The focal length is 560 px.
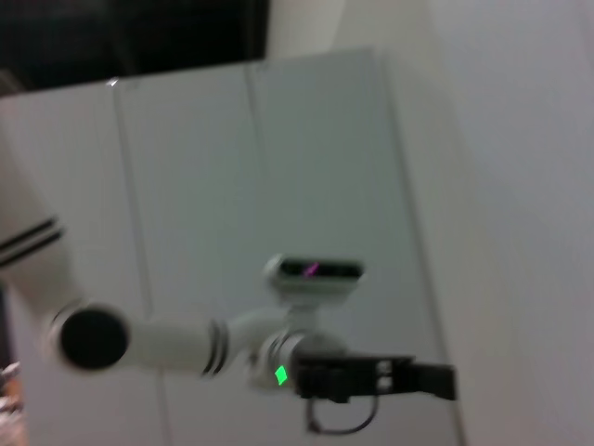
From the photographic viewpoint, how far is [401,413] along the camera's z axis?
133.7 centimetres

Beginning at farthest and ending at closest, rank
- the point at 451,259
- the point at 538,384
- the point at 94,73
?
the point at 94,73
the point at 451,259
the point at 538,384

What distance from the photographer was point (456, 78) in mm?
1176

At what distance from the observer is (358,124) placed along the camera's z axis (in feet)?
4.860

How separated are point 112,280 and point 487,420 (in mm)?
908

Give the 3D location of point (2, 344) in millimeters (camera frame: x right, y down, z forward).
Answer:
(-1804, 714, 3404)

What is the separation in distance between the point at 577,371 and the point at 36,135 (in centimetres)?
126.9

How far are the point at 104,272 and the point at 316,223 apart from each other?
1.714ft

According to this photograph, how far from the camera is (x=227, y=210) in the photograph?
1.399 metres

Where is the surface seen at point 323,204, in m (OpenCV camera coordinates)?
(0.052, -0.052, 1.431)

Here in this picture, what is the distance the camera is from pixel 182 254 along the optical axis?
136.6 centimetres

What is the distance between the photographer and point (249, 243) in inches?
54.72

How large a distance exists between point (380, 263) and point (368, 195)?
178mm

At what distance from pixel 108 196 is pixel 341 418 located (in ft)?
2.521

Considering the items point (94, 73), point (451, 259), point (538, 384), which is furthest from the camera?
point (94, 73)

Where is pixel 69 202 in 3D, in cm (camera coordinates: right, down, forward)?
(-56.1, -5.5, 135.8)

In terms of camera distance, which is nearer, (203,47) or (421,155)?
(421,155)

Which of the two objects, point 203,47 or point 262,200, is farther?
point 203,47

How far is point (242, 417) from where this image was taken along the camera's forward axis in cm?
130.1

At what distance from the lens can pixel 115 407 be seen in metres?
1.275

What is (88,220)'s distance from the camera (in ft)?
4.448

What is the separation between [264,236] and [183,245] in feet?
0.656
